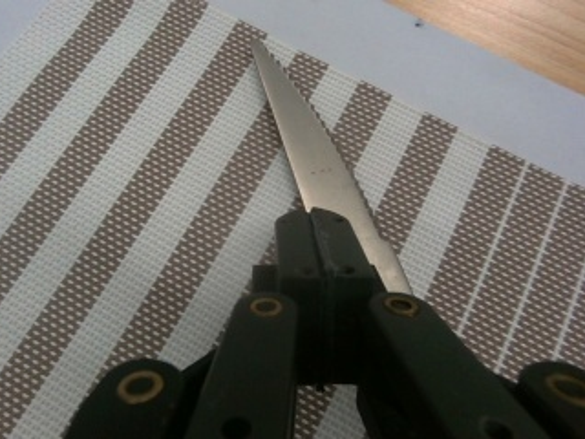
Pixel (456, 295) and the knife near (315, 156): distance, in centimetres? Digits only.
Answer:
5.6
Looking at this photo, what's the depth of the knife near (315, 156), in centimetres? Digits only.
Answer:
9.7
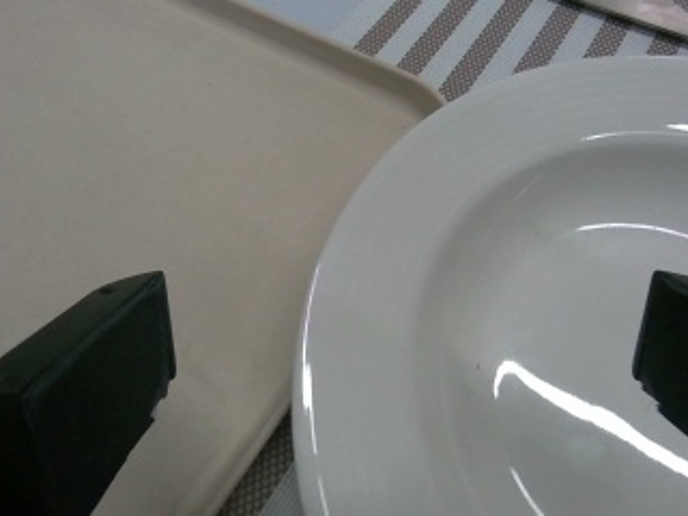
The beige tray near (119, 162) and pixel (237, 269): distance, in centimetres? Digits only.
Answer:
7.0
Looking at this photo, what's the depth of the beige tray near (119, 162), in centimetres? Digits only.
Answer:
18.5
